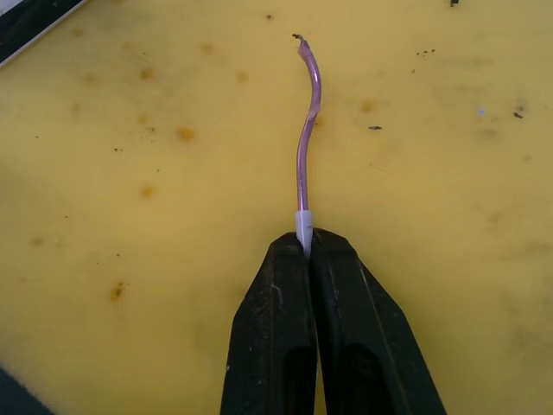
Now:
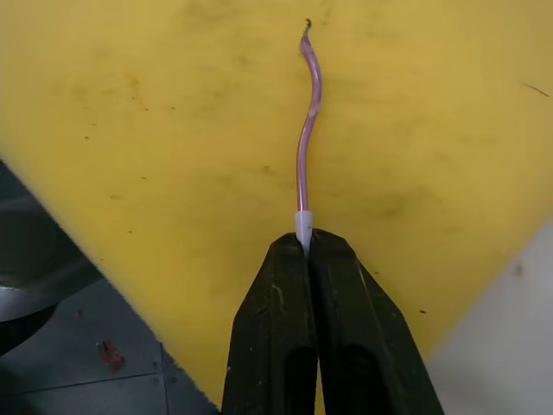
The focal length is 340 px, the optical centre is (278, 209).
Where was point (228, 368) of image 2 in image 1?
on the gripper
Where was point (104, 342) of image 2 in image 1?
out of view
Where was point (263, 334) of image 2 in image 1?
on the gripper
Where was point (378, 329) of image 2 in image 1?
on the gripper
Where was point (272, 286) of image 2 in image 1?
on the gripper
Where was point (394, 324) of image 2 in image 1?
on the gripper
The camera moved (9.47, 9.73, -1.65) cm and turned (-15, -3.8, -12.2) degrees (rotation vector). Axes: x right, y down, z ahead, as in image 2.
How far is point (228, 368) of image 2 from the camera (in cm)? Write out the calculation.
Match in image 1: it moves with the camera, so can't triangulate
Estimated depth ≈ 5.9 cm
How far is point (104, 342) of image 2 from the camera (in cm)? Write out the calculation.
Match in image 1: out of view, so can't triangulate
Estimated depth ≈ 73.8 cm
